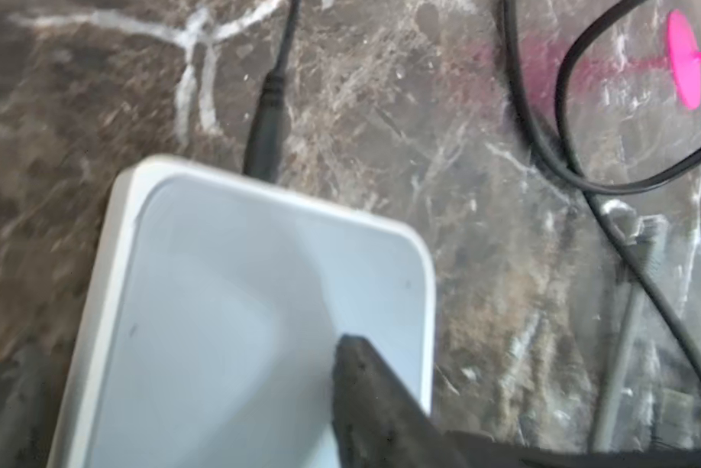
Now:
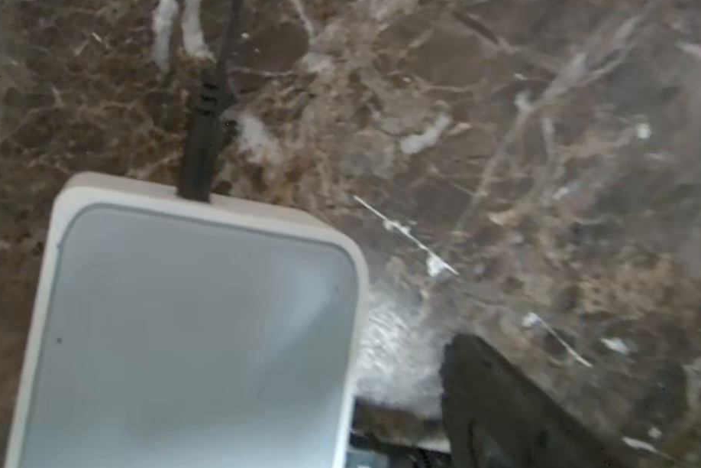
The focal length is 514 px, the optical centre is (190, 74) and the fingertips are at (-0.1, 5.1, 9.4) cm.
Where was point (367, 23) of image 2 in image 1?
[327, 112]
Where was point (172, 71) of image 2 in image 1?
[190, 146]
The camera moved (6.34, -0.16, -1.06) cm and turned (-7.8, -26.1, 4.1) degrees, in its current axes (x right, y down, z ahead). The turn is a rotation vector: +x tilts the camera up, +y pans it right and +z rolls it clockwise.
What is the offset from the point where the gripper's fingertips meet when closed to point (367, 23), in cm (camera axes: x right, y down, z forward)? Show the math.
In image 1: (327, 112)
Lens distortion: small
Without the rotation = (327, 112) rotated by (7.8, 26.1, -4.1) degrees = (638, 19)
Shift in x = 638 − 367 = 271 px
Pixels from centre = 638 − 190 = 448 px
Depth = (focal length × move right − pixels from centre × move ahead) / shift = (514 × 6.34 − 448 × (-1.06)) / 271 = (3258.76 − (-474.88)) / 271 = 3733.64 / 271 = 13.8 cm
Right of the camera = (x − centre x) × depth / focal length = (367 − 190) × 13.8 / 514 = 4.8 cm
Down from the camera = (y − centre y) × depth / focal length = (23 − 74) × 13.8 / 514 = -1.4 cm
From the fingertips = (right, down, depth) − fingertips = (4.8, -1.4, 13.8) − (-0.1, 5.1, 9.4) = (4.9, -6.5, 4.4) cm
Would the fingertips close on that exact spot? no
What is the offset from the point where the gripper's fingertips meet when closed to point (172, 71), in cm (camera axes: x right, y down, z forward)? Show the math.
In image 1: (190, 146)
Lens distortion: small
Without the rotation = (190, 146) rotated by (7.8, 26.1, -4.1) degrees = (444, 69)
Shift in x = 444 − 172 = 272 px
Pixels from centre = 444 − 190 = 254 px
Depth = (focal length × move right − pixels from centre × move ahead) / shift = (514 × 6.34 − 254 × (-1.06)) / 272 = (3258.76 − (-269.24)) / 272 = 3528 / 272 = 13.0 cm
Right of the camera = (x − centre x) × depth / focal length = (172 − 190) × 13.0 / 514 = -0.5 cm
Down from the camera = (y − centre y) × depth / focal length = (71 − 74) × 13.0 / 514 = -0.1 cm
From the fingertips = (right, down, depth) − fingertips = (-0.5, -0.1, 13.0) − (-0.1, 5.1, 9.4) = (-0.4, -5.2, 3.6) cm
Would the fingertips close on that exact spot? no
